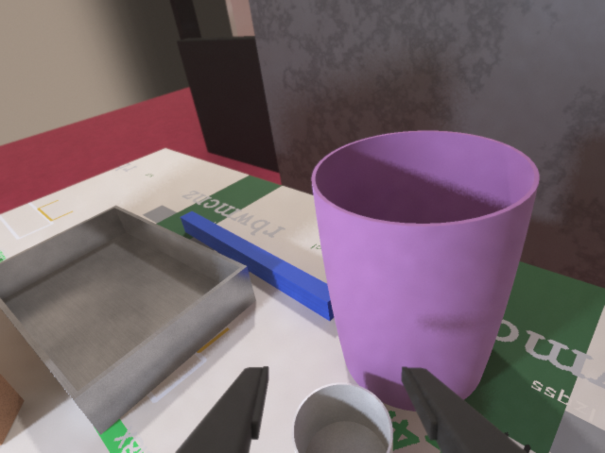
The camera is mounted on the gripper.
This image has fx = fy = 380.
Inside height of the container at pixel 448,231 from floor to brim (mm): 123mm
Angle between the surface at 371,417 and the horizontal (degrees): 89°
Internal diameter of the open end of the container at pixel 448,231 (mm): 97mm
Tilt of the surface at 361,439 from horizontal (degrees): 0°
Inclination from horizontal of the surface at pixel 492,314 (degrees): 87°
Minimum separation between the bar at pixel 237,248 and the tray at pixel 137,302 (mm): 20mm
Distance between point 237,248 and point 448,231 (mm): 230mm
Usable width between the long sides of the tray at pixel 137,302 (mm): 126mm
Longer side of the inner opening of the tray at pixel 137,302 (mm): 200mm
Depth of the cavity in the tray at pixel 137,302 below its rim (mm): 32mm
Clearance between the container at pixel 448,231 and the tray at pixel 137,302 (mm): 77mm
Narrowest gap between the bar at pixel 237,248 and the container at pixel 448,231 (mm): 12mm
